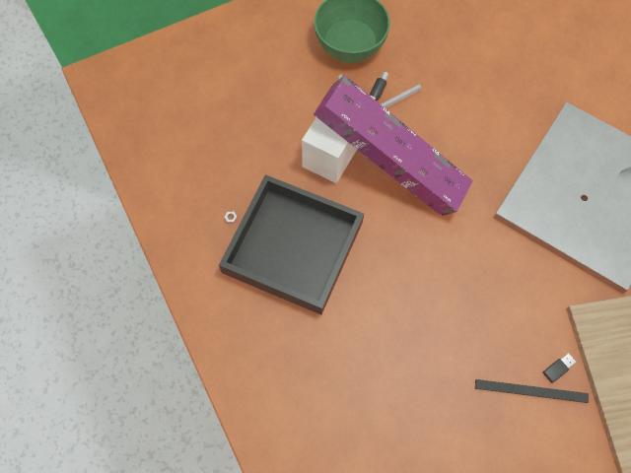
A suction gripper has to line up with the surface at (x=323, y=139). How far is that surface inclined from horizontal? Approx. 0°
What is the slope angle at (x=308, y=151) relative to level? Approx. 90°
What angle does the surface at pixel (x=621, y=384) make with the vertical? Approx. 90°
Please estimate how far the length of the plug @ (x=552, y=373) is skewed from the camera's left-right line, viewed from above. Approx. 36°
